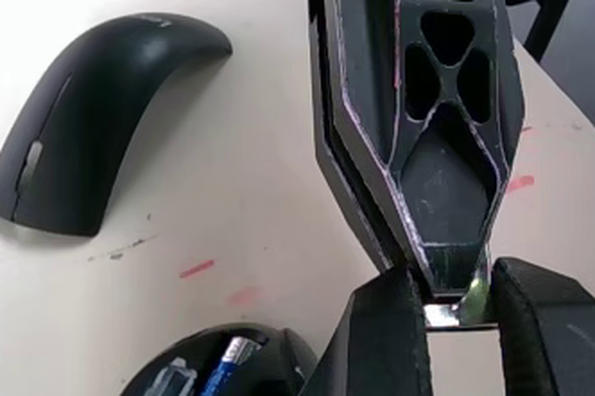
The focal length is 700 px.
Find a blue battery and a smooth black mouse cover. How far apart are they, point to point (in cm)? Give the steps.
Blue battery: at (210, 387), depth ≈ 17.0 cm
Smooth black mouse cover: at (86, 122), depth ≈ 24.4 cm
Offset in the image plane ≈ 9.8 cm
Depth offset = 24.4 - 17.0 = 7.4 cm
Straight-line distance = √(offset in the image plane² + depth offset²) = √(9.8² + 7.4²) = 12.3 cm
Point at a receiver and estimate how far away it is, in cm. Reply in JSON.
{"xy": [452, 310], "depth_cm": 9.9}
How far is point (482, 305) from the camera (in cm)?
10.1
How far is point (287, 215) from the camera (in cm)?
22.6
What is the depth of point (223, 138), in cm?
25.4
